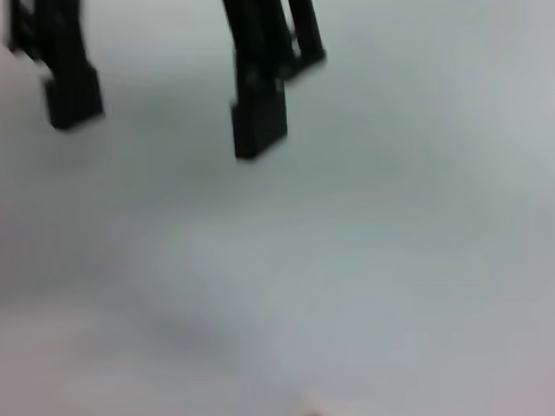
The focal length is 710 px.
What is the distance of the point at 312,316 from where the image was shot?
25.5 centimetres

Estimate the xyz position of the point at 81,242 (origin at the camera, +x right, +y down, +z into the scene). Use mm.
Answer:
(-73, 13, 266)

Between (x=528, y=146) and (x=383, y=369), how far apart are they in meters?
0.105

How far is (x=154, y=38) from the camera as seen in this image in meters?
0.302

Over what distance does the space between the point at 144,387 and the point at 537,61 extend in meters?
0.201

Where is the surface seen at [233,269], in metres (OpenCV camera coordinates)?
(-0.016, 0.023, 0.262)

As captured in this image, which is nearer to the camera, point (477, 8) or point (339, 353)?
point (339, 353)

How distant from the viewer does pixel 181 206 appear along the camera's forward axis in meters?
0.272

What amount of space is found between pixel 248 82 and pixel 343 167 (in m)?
0.095

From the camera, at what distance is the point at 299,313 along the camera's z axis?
10.05 inches

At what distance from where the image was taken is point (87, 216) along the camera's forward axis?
27.0cm

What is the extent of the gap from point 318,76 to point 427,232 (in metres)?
0.079

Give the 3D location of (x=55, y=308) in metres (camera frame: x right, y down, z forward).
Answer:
(-0.079, 0.036, 0.257)

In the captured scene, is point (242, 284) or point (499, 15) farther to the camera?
point (499, 15)

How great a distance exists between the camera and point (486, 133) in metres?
0.283

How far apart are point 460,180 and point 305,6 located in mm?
110

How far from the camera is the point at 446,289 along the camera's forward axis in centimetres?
25.9

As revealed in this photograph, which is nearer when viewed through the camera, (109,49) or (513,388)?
(513,388)

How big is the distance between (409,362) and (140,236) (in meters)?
0.107

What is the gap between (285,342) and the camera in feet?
0.825

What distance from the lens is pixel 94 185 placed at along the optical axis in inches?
10.83
